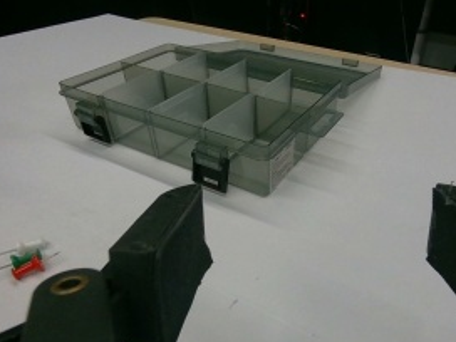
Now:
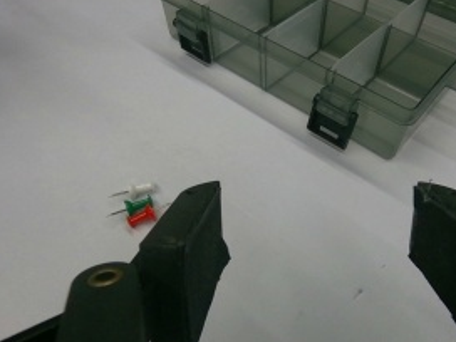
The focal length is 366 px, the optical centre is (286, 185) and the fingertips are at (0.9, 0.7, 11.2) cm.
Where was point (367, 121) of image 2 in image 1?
[244, 168]
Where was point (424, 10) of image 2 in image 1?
[291, 86]
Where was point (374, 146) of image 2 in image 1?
[252, 188]
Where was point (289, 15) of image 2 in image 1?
[172, 96]
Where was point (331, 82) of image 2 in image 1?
[204, 138]
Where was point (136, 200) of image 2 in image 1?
[23, 254]
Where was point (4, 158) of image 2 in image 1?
out of view
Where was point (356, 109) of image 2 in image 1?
[226, 155]
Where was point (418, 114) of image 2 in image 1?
[275, 151]
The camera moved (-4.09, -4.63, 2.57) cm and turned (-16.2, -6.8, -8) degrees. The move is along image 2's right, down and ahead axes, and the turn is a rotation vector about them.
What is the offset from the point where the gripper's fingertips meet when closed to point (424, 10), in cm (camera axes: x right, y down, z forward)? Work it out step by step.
Match in image 1: (291, 86)
Lens distortion: small
Corrected for the turn = (291, 86) rotated by (16.2, 6.8, 8) degrees = (362, -34)
Disparity in x = 362 - 424 = -62 px
Pixels from centre = 362 - 286 = 76 px
Depth = (focal length * move right - pixels from centre * move ahead) / disparity = (366 * (-4.09) - 76 * 2.57) / (-62) = (-1496.94 - 195.32) / (-62) = -1692.26 / (-62) = 27.3 cm
Right of the camera ≈ 10.5 cm
Down from the camera ≈ -13.2 cm
Offset = (right, down, depth) - fingertips = (10.5, -13.2, 27.3) - (0.9, 0.7, 11.2) = (9.6, -13.9, 16.1) cm
If I closed now, would that point be between the fingertips? no
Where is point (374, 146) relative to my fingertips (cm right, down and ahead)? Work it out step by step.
Match in image 1: (252, 188)
Lens distortion: small
Corrected for the turn = (252, 188) rotated by (16.2, 6.8, 8) degrees = (303, 80)
Disparity in x = 303 - 374 = -71 px
Pixels from centre = 303 - 286 = 17 px
Depth = (focal length * move right - pixels from centre * move ahead) / disparity = (366 * (-4.09) - 17 * 2.57) / (-71) = (-1496.94 - 43.69) / (-71) = -1540.63 / (-71) = 21.7 cm
Right of the camera = (x - centre x) * depth / focal length = (374 - 286) * 21.7 / 366 = 5.2 cm
Down from the camera = (y - centre y) * depth / focal length = (146 - 185) * 21.7 / 366 = -2.3 cm
Offset = (right, down, depth) - fingertips = (5.2, -2.3, 21.7) - (0.9, 0.7, 11.2) = (4.3, -3.0, 10.5) cm
If I closed now, would that point be between the fingertips? no
